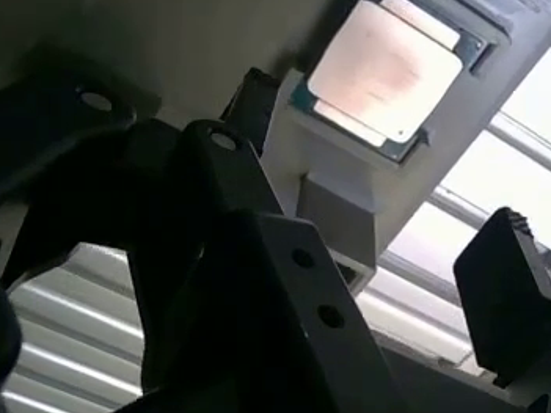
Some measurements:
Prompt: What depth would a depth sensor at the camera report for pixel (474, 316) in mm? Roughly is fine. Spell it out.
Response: one hundred thirty-seven millimetres

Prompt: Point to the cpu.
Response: (385, 74)

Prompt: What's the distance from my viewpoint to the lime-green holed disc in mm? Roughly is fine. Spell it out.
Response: not in view

